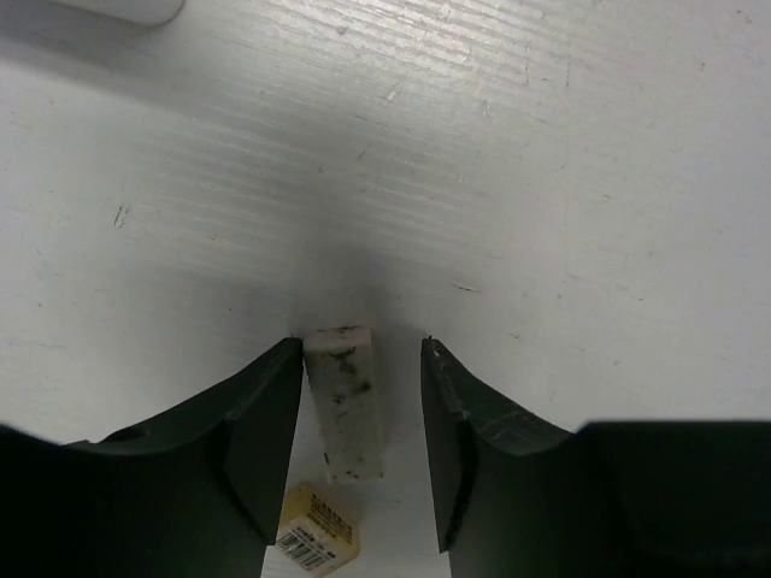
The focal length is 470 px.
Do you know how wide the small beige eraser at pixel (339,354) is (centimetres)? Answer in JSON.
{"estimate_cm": 1.9}

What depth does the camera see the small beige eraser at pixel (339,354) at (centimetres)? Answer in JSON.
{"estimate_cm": 14.1}

